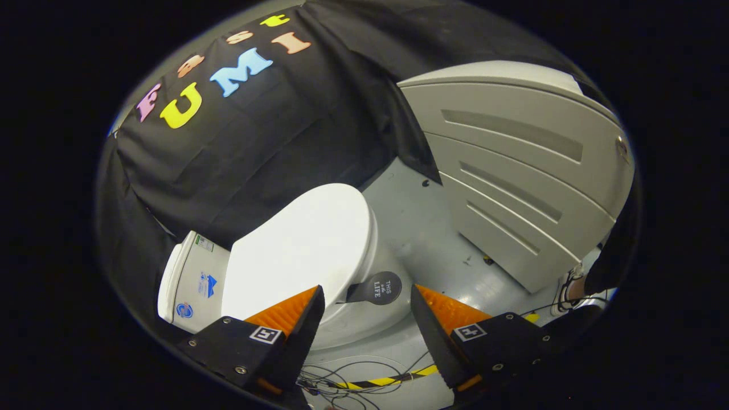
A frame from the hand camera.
[request] need distance the large grey ribbed panel located at (512, 176) to the point at (361, 164)
Roughly is fine.
[reply] about 1069 mm
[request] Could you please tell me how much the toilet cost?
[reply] Sorry, the photo can't tell me that.
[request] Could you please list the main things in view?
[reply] In view are a white toilet, a grey drawer-like unit, black fabric, colourful letters, some cables and two orange-and-black gripper fingers.
[request] Tell me if the point at (340, 156) is nearer to the camera than 600 mm. (Y/N)
[reply] N
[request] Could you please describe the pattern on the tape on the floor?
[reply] The tape has yellow and black stripes.
[request] Between the point at (469, 185) and the point at (384, 173), which is further from where the shot was taken?
[reply] the point at (384, 173)
[request] Next: the point at (480, 237) or the large grey ribbed panel located at (512, 176), which is closer to the camera?
[reply] the large grey ribbed panel located at (512, 176)
